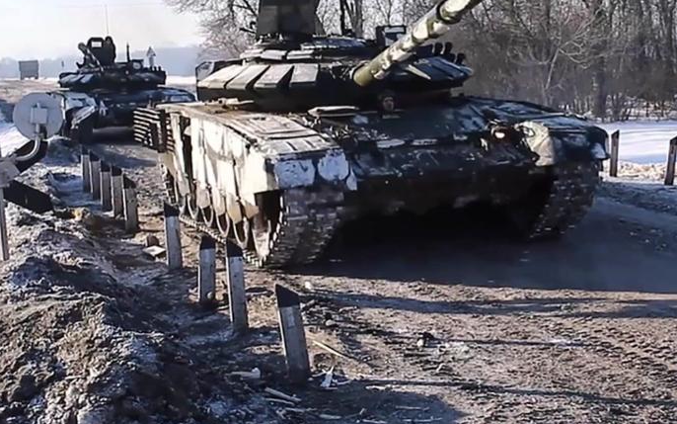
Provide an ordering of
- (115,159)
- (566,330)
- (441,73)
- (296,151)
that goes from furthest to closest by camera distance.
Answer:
(115,159)
(441,73)
(296,151)
(566,330)

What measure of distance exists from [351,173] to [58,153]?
49.6ft

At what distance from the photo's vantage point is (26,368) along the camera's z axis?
5.58m

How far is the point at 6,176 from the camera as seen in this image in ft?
29.4

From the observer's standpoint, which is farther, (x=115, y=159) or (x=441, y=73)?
(x=115, y=159)

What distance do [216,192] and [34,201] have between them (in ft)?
6.57

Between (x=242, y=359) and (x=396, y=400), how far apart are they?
1.27 meters

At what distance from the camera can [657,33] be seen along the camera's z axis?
107 ft

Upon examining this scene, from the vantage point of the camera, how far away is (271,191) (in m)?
9.02

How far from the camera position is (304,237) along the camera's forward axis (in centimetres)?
894

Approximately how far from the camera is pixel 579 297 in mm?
8036

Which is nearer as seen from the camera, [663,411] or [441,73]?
[663,411]

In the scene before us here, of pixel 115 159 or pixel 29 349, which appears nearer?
pixel 29 349

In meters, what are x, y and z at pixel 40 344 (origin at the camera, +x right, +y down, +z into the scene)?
(-1.58, 0.70, 5.96)

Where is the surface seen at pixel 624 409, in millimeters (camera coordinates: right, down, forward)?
(1447, 999, 5576)

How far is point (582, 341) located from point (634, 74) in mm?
26138

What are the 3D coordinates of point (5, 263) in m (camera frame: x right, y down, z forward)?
(-2.64, 0.40, 8.89)

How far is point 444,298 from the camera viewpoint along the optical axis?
8.22m

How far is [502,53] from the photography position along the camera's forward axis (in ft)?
97.6

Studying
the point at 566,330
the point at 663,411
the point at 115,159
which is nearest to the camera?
the point at 663,411

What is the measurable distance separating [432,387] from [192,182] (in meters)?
6.71

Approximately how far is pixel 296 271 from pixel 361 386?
3.35m

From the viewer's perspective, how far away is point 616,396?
5782 millimetres
